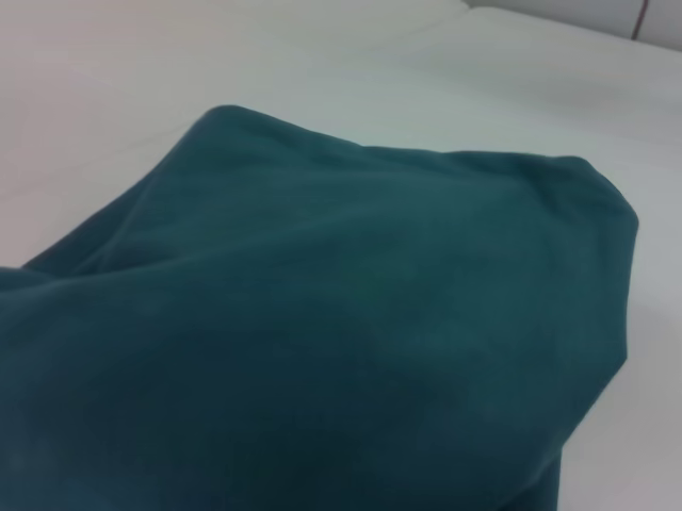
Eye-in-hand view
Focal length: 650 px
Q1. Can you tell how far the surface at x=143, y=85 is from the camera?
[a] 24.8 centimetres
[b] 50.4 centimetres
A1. [b]

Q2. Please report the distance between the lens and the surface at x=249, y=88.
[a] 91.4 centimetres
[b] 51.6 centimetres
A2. [b]

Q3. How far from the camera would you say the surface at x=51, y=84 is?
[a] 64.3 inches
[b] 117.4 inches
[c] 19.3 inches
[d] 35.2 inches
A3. [c]

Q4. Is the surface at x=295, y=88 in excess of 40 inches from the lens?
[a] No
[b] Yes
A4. [a]

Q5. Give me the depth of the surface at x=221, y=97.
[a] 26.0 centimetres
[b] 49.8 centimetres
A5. [b]

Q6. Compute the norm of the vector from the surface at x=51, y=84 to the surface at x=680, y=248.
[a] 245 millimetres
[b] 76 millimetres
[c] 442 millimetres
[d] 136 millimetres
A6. [c]

